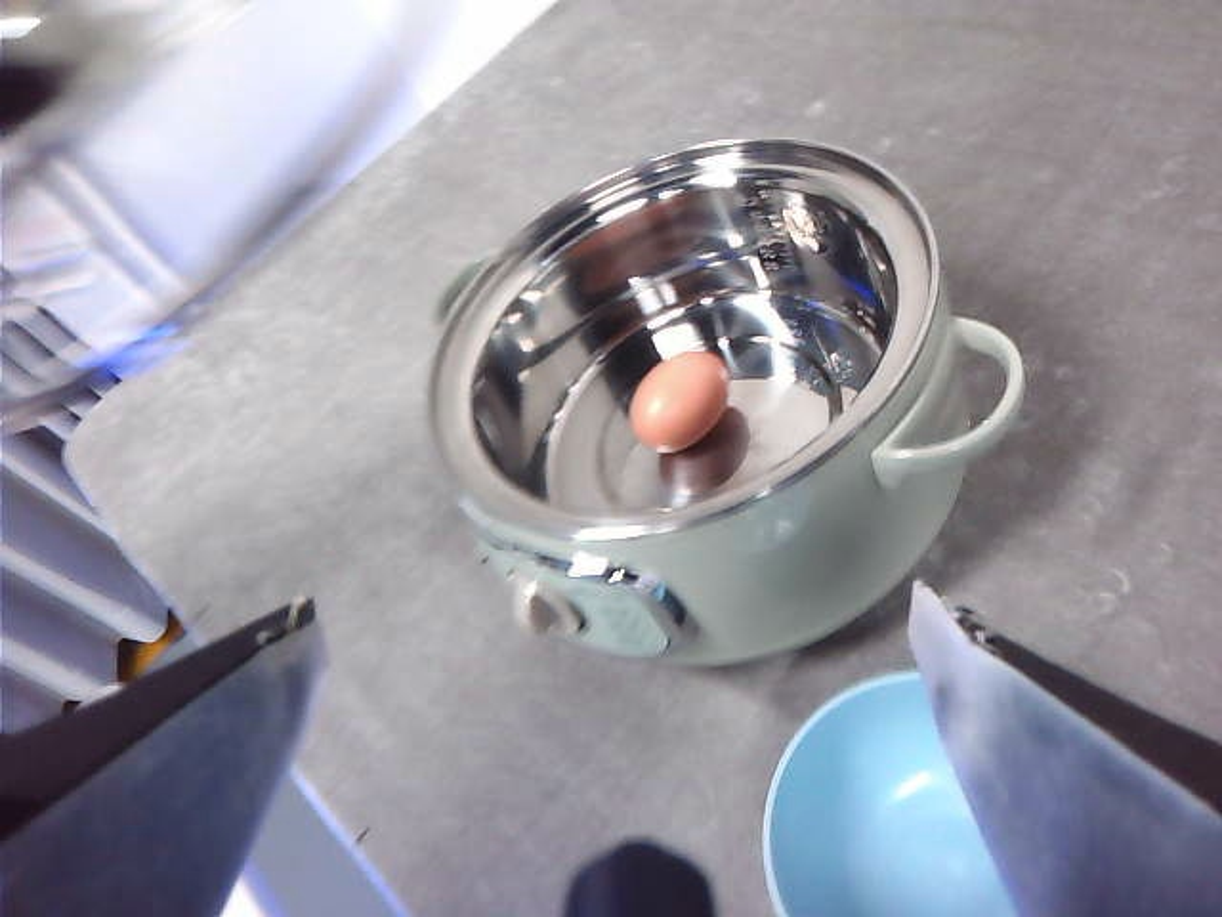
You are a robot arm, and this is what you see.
Q: I'd like to know the width of the steamer at (764, 554).
A: 23.0 cm
Q: Tell me how far into the scene the egg at (678, 402) sits, measured from the camera.
A: 41.5 cm
Q: distance camera the steamer at (764, 554)
A: 32.7 cm
